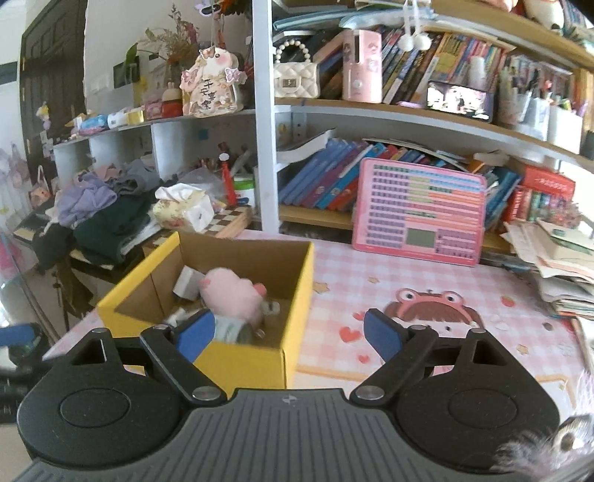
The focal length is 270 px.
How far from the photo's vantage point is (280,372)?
0.251 m

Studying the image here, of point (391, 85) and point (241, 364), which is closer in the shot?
point (241, 364)

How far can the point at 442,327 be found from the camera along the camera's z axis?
400mm

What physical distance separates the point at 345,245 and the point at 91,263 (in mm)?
623

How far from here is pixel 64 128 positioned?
45.84 inches

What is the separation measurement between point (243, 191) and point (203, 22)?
63.4 centimetres

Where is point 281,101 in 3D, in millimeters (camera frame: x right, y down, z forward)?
(-11, -330, 567)

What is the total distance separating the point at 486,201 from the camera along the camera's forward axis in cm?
57.5

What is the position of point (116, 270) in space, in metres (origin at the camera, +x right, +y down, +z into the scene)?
(-0.388, 0.054, 0.548)

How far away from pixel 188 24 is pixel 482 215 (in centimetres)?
100.9

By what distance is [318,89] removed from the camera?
0.543m

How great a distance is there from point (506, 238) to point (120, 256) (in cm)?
89.1

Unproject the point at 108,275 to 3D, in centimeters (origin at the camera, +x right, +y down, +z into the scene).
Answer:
(-41.7, 6.6, 55.5)

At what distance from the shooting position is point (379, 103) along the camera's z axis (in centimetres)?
51.0

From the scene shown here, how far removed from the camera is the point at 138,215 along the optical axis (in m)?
0.631

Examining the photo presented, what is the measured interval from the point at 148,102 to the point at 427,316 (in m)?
0.960

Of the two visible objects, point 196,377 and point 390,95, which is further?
point 390,95

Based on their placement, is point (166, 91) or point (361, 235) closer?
point (361, 235)

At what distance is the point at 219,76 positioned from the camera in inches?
22.04

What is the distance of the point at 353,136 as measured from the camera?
77.8 cm

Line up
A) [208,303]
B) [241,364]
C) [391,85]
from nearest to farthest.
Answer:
[241,364]
[208,303]
[391,85]

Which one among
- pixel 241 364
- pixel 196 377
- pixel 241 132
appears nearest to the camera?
pixel 196 377

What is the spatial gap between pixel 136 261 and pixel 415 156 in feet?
2.288
